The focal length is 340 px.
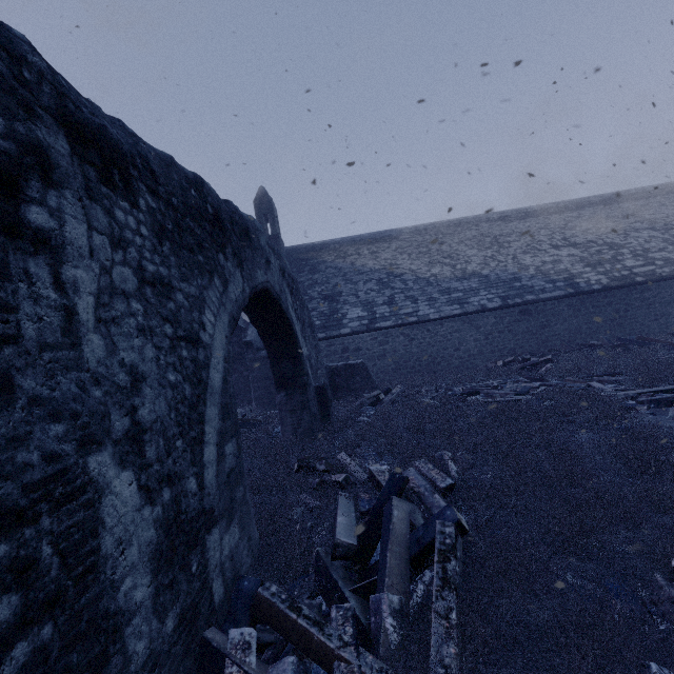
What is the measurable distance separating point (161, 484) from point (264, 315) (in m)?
4.98

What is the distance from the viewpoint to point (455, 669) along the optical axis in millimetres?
2016

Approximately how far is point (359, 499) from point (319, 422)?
425cm

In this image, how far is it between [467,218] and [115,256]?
23105mm

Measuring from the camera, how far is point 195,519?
8.38ft

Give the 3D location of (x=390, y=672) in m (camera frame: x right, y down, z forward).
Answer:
(0.35, 2.19, 2.20)

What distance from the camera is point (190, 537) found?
244 cm

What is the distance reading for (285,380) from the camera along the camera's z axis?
816 cm

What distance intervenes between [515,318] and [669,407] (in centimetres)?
890

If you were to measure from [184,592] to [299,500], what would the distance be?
2.54 metres

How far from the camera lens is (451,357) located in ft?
50.1

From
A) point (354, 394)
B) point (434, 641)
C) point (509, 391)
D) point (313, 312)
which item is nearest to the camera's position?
point (434, 641)

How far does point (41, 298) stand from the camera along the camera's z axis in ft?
5.24

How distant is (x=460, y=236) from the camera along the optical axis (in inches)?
800

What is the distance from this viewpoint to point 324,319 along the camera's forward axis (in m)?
15.9

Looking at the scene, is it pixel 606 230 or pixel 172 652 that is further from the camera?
pixel 606 230

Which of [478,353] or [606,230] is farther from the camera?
[606,230]

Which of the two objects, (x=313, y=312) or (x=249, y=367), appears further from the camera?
(x=313, y=312)

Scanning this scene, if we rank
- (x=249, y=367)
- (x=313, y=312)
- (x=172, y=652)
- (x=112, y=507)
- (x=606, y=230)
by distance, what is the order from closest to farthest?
(x=112, y=507) → (x=172, y=652) → (x=249, y=367) → (x=313, y=312) → (x=606, y=230)

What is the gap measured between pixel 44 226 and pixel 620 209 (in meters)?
27.9

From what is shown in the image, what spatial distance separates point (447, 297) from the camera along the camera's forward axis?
1605cm

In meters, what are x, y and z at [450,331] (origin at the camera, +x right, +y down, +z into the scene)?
(5.14, -0.26, 15.30)

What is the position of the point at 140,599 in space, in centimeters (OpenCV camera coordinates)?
(-108, 145, 186)
